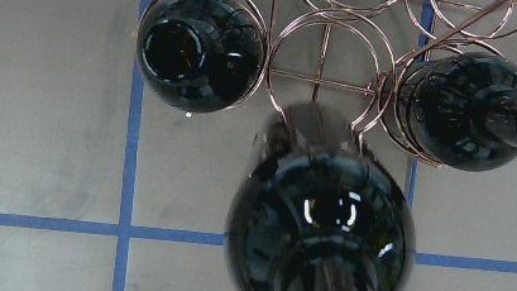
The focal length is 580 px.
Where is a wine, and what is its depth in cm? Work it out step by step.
Location: (470, 109)
Edges: (477, 53), (501, 164)
Size in pixels = sqrt((501 - 477)^2 + (164 - 53)^2) = 114 px
Actual size ≈ 6.6 cm
Depth = focal length * actual size / size in pixels = 580 * 6.6 / 114 = 33.6 cm
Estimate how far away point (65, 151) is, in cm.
48.7
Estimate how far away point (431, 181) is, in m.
0.505
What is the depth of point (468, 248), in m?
0.509
